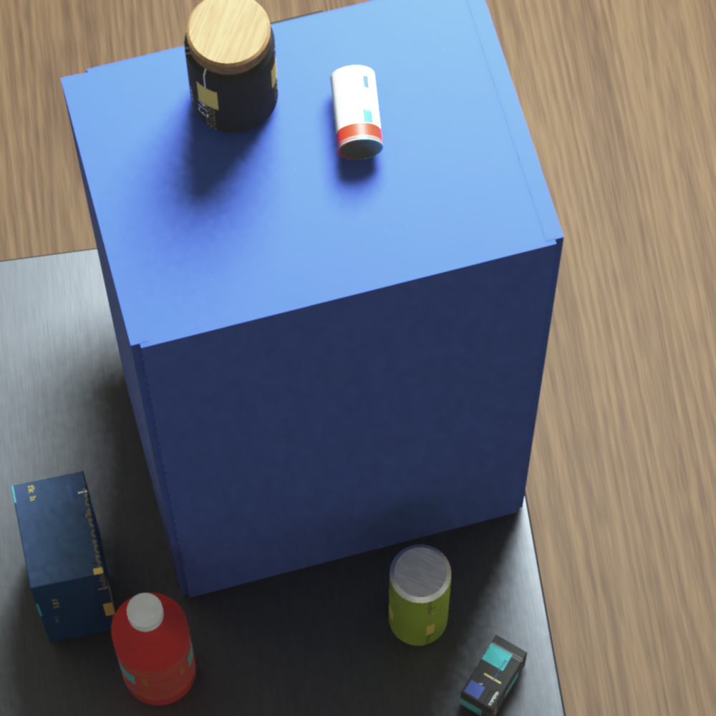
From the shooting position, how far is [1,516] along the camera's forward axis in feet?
8.366

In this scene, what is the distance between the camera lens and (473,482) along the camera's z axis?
2443 mm

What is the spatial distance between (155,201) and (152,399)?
15.2cm

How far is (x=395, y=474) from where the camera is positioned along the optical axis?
2.368 m

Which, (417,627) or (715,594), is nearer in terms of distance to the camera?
(417,627)

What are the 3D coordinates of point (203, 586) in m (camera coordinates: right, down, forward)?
(-0.139, 0.205, 2.500)

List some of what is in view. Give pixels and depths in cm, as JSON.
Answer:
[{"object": "box", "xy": [493, 677], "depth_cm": 244.6}, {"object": "can", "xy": [419, 594], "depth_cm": 238.0}]

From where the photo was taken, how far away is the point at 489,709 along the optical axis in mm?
2440

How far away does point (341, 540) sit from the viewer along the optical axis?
2489mm

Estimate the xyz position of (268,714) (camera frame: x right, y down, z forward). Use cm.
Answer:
(-8.0, 31.7, 247.7)

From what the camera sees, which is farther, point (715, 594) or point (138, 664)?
point (715, 594)

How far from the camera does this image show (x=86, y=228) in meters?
3.334

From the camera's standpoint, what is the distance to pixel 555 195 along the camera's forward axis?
3349 mm

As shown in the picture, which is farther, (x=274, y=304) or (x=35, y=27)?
(x=35, y=27)

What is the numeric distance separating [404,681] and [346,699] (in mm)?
55

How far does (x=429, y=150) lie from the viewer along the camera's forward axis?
80.37 inches

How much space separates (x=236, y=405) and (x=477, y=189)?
0.855 ft

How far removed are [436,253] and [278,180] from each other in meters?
0.129
